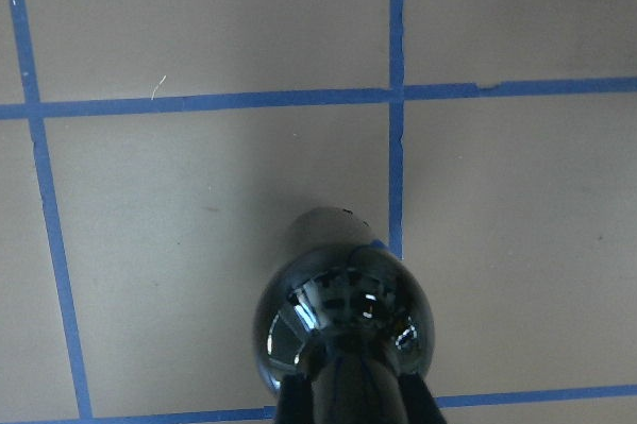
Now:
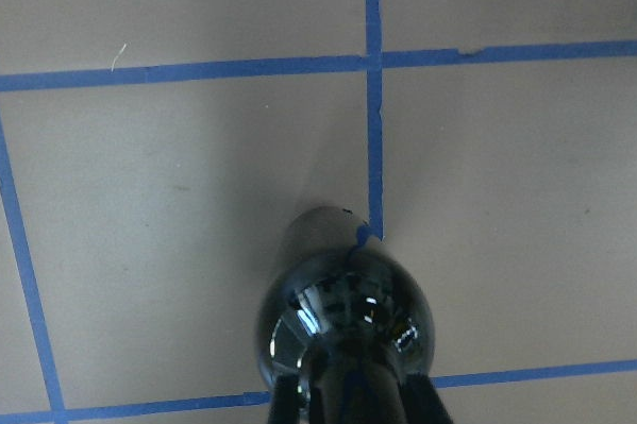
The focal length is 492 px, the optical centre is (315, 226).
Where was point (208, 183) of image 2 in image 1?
[237, 205]
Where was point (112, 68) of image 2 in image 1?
[152, 97]
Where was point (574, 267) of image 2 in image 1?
[587, 292]
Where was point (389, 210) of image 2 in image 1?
[408, 234]
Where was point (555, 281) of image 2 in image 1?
[569, 305]
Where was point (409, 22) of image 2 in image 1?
[431, 58]
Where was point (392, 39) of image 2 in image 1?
[414, 74]
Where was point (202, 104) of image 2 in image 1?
[234, 131]
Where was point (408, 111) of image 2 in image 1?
[428, 140]
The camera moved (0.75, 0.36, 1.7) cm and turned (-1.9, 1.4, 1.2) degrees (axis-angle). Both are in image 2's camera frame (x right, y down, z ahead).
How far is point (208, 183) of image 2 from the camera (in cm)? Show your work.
In image 1: (237, 205)
Lens distortion: small
Corrected for the turn = (237, 205) rotated by (1.9, -1.4, -1.2) degrees = (224, 190)
Shift in x = 224 - 208 = 16 px
Pixels from centre = 224 - 315 = -91 px
Depth = (focal length * move right - pixels from centre * move ahead) / shift = (492 * 0.75 - (-91) * 1.7) / 16 = (369 - (-154.7)) / 16 = 523.7 / 16 = 32.7 cm
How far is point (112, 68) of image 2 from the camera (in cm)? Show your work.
In image 1: (152, 97)
Lens distortion: small
Corrected for the turn = (152, 97) rotated by (1.9, -1.4, -1.2) degrees = (134, 82)
Shift in x = 134 - 112 = 22 px
Pixels from centre = 134 - 315 = -181 px
Depth = (focal length * move right - pixels from centre * move ahead) / shift = (492 * 0.75 - (-181) * 1.7) / 22 = (369 - (-307.7)) / 22 = 676.7 / 22 = 30.8 cm
